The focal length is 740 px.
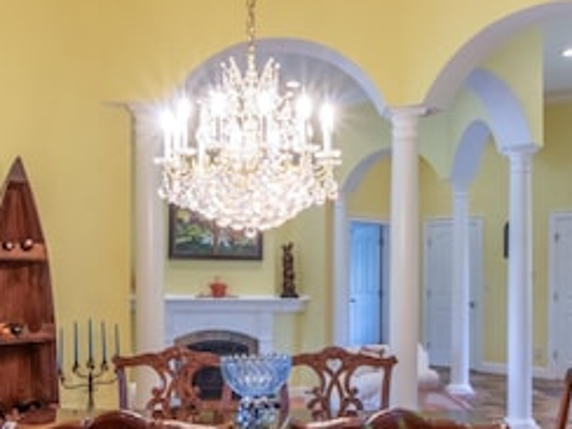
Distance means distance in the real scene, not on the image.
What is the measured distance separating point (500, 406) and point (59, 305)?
15.5 feet

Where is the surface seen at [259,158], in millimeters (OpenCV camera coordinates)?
(-108, -218, 2999)

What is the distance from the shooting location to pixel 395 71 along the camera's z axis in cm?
459

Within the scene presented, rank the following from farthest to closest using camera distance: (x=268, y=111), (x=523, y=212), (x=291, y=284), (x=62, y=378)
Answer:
(x=291, y=284), (x=523, y=212), (x=62, y=378), (x=268, y=111)

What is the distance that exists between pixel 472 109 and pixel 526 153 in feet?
3.29

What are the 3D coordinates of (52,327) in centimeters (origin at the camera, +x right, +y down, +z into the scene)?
(-125, 61, 393)

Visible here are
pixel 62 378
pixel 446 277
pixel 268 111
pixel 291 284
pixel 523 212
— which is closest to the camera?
pixel 268 111

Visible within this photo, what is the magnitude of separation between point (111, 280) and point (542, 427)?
384cm

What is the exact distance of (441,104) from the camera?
15.6 feet

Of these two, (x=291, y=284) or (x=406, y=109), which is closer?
(x=406, y=109)

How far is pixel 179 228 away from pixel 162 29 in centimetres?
382

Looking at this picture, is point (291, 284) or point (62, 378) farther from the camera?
point (291, 284)

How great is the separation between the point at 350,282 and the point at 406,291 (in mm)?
5345

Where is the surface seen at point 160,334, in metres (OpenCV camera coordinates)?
(-0.75, 0.73, 4.41)

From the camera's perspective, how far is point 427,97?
4550 mm

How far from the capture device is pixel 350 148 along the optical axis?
343 inches

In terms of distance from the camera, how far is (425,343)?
10.2 m

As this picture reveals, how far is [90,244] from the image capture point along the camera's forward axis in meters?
4.46

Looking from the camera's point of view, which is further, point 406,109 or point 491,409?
point 491,409

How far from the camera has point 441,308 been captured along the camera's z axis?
10359 mm

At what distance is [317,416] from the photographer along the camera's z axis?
306 cm

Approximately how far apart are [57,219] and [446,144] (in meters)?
4.84

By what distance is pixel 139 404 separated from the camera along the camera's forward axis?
4.36m
